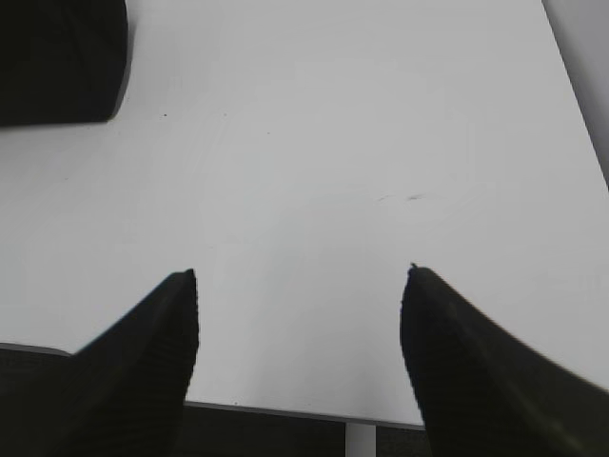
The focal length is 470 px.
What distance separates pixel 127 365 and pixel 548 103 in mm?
521

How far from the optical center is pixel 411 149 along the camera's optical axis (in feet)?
1.472

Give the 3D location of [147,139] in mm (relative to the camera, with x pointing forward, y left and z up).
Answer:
(436, 148, 67)

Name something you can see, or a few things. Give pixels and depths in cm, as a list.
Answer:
- bag (57, 57): 38.7 cm

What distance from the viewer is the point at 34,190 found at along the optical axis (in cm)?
39.9

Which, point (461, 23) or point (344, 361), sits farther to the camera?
point (461, 23)

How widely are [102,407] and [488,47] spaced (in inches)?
22.36

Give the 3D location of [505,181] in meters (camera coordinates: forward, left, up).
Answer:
(0.435, -0.184, 0.028)

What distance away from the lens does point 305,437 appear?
976mm

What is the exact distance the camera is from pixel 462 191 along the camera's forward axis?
426 mm

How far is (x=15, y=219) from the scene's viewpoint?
1.258ft

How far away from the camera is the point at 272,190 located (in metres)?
0.414

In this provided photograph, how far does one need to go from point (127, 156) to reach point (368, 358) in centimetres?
27.3

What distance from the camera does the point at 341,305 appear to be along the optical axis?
0.361 m

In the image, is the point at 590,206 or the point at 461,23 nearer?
the point at 590,206

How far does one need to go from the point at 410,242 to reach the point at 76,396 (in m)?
0.348

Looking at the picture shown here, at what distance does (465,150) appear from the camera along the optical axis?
1.483 feet
